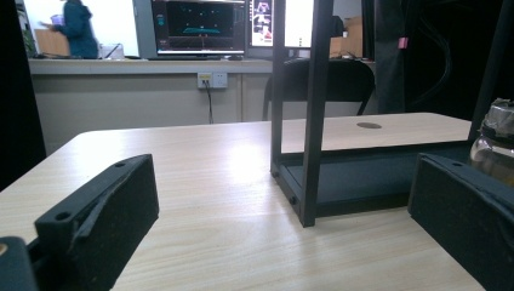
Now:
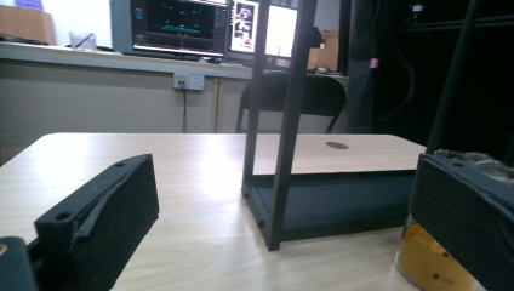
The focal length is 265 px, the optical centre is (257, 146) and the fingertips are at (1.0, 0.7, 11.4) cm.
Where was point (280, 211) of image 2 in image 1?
[312, 188]
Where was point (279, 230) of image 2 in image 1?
[313, 206]
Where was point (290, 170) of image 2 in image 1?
[320, 148]
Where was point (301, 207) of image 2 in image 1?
[335, 183]
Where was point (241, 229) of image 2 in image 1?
[273, 207]
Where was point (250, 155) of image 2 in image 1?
[277, 138]
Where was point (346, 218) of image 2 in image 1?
[386, 191]
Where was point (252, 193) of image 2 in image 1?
[282, 171]
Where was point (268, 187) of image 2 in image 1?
[298, 165]
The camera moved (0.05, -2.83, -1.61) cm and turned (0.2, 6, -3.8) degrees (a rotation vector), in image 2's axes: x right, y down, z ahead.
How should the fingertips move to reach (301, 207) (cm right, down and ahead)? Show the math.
In image 1: (335, 183)
Lens distortion: small
With the camera's turn undone = (335, 183) rotated by (-0.2, -6, 3.8) degrees = (303, 187)
Shift in y = 187 - 207 = -20 px
Pixels from centre = 187 - 146 = 41 px
Depth = (focal length * move down - pixels from centre * move ahead) / shift = (265 * (-2.83) - 41 * (-1.61)) / (-20) = (-749.95 - (-66.01)) / (-20) = -683.94 / (-20) = 34.2 cm
Right of the camera = (x - centre x) * depth / focal length = (301 - 257) * 34.2 / 265 = 5.7 cm
Down from the camera = (y - centre y) * depth / focal length = (207 - 146) * 34.2 / 265 = 7.9 cm
Offset = (right, down, depth) - fingertips = (5.7, 7.9, 34.2) - (1.0, 0.7, 11.4) = (4.7, 7.2, 22.8) cm
Is that point where the fingertips would close? no
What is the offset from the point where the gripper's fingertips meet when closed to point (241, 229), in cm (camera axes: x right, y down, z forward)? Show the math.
In image 1: (273, 207)
Lens distortion: small
With the camera's turn undone = (273, 207) rotated by (-0.2, -6, 3.8) degrees = (241, 208)
Shift in y = 208 - 229 = -21 px
Pixels from centre = 208 - 146 = 62 px
Depth = (focal length * move down - pixels from centre * move ahead) / shift = (265 * (-2.83) - 62 * (-1.61)) / (-21) = (-749.95 - (-99.82)) / (-21) = -650.13 / (-21) = 31.0 cm
Right of the camera = (x - centre x) * depth / focal length = (241 - 257) * 31.0 / 265 = -1.9 cm
Down from the camera = (y - centre y) * depth / focal length = (229 - 146) * 31.0 / 265 = 9.7 cm
Offset = (right, down, depth) - fingertips = (-1.9, 9.7, 31.0) - (1.0, 0.7, 11.4) = (-2.9, 9.0, 19.6) cm
Is that point where the fingertips would close? no
